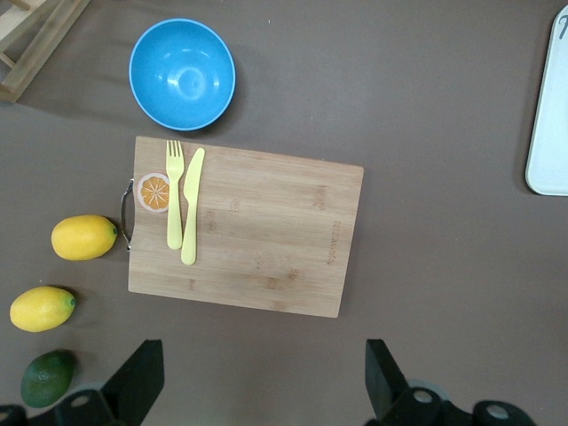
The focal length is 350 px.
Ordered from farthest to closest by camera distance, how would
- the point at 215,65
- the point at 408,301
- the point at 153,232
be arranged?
the point at 408,301, the point at 153,232, the point at 215,65

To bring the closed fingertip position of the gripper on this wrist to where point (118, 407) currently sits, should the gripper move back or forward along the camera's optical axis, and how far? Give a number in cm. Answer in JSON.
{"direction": "back", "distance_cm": 5.2}

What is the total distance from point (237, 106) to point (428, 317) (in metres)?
0.443

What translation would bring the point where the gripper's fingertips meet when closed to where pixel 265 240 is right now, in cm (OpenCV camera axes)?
(-2.1, -2.7, 34.9)

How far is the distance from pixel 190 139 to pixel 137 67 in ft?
0.370

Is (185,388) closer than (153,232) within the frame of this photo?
No

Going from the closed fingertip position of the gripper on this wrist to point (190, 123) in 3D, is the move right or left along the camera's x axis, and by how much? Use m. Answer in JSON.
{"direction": "left", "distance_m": 0.120}

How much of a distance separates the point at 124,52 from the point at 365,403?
2.176 ft

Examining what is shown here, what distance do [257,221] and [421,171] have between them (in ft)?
0.834

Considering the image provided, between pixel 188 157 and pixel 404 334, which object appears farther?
pixel 404 334

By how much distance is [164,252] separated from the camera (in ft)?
1.695

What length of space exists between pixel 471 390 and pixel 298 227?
0.411 m

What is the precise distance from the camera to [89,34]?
1.554 feet

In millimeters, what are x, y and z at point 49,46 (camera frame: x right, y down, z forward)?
(-324, -232, 465)

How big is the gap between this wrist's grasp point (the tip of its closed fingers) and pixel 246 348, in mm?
428

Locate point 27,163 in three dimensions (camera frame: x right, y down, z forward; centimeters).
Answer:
(-38.3, -7.8, 50.5)

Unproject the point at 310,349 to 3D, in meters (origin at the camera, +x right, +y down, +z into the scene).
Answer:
(0.038, 0.217, 0.561)

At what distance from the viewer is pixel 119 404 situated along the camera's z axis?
0.372 feet

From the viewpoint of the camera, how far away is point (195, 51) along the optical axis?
46.1 cm

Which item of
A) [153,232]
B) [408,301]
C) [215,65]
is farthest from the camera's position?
[408,301]

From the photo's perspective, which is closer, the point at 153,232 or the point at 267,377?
the point at 153,232

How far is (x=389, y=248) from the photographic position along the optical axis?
533mm

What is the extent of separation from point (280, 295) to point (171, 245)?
0.180 m

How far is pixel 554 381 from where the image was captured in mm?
574

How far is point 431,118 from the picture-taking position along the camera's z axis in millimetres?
498

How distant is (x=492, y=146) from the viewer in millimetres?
506

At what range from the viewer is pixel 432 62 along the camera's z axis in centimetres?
48.4
